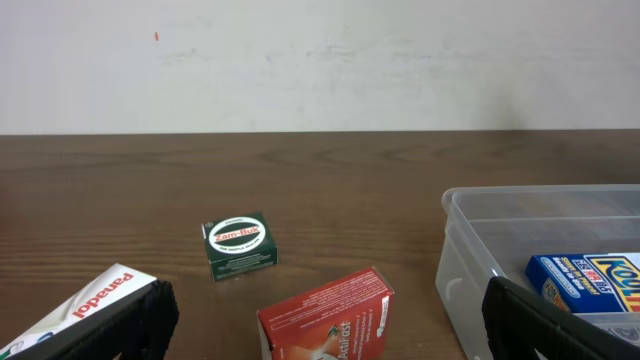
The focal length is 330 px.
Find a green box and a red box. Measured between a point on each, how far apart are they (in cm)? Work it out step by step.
Green box: pixel (241, 246), depth ≈ 31.3 cm
Red box: pixel (325, 325), depth ≈ 19.5 cm
Difference across the image ≈ 8.4 cm
Depth difference = 31.3 − 19.5 = 11.8 cm
Straight-line distance = √(difference across the image² + depth difference²) = √(8.4² + 11.8²) = 14.5 cm
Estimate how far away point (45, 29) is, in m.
0.50
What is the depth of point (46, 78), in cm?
53.4
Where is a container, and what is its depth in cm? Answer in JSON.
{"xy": [512, 223], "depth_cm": 28.7}
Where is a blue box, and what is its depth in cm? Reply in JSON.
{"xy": [587, 281], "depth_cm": 27.4}
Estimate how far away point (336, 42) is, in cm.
54.1
